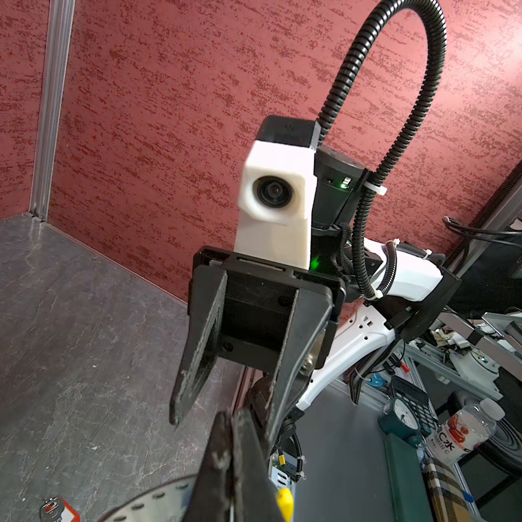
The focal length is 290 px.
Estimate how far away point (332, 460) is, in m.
0.603
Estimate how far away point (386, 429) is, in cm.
71.4
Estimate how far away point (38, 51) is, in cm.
66.4
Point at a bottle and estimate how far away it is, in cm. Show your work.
Location: (468, 428)
Opposite edges: (432, 454), (498, 406)
Size in the image = √((498 - 432)² + (454 - 406)²) = 82 px
Physical size ≈ 17.5 cm
Distance = focal length × physical size / size in the image = 290 × 17.5 / 82 = 61.9 cm
